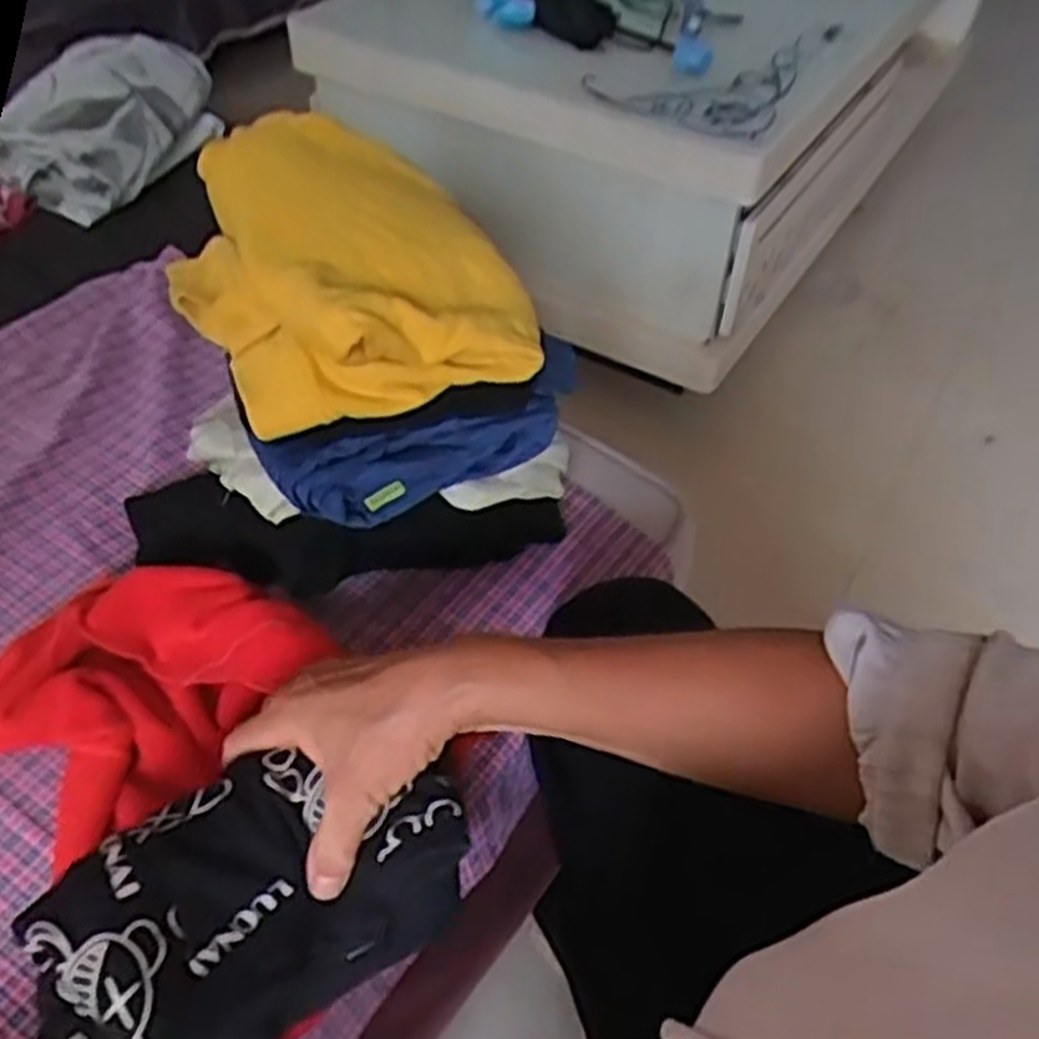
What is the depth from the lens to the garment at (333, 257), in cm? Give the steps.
Opposite edges: (170, 299), (530, 299)
Real span parallel to the image plane ≈ 21.6 cm
Span in pixels = 530 − 170 = 360 px
Focal length ≈ 940 px
Distance from the camera = focal length × real span / span in pixels = 940 × 21.6 / 360 = 56.4 cm
